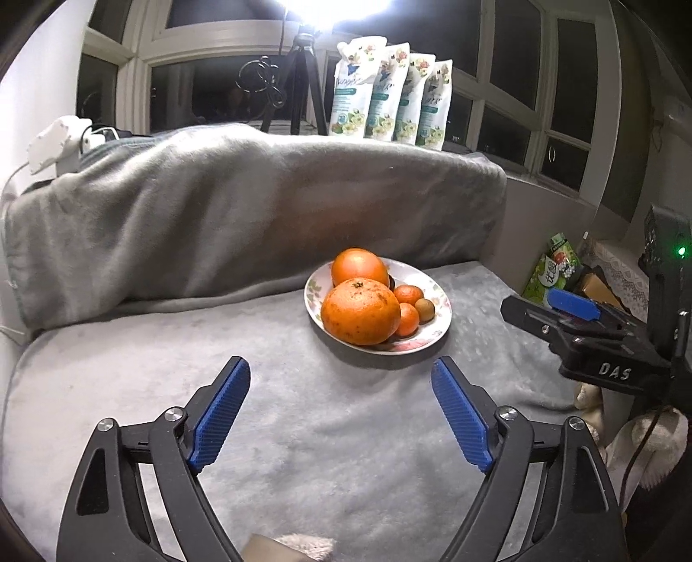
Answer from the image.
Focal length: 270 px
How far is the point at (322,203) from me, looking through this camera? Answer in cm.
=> approximately 30.7 centimeters
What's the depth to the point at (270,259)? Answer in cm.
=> approximately 32.4 centimeters
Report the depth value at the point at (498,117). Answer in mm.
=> approximately 1139 millimeters
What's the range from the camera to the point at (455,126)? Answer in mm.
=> approximately 1134 millimeters
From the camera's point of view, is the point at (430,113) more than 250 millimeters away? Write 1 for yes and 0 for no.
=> 1
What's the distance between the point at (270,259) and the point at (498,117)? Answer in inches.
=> approximately 64.8 inches
